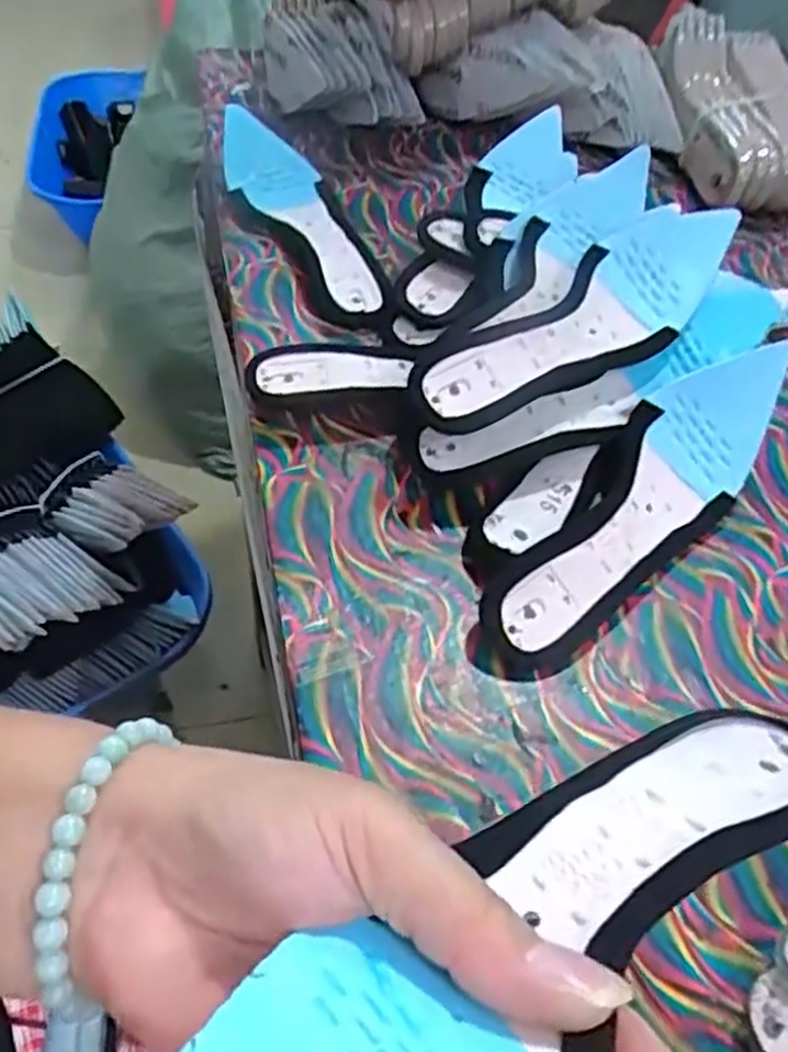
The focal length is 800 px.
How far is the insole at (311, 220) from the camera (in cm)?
58.2
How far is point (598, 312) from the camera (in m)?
0.432
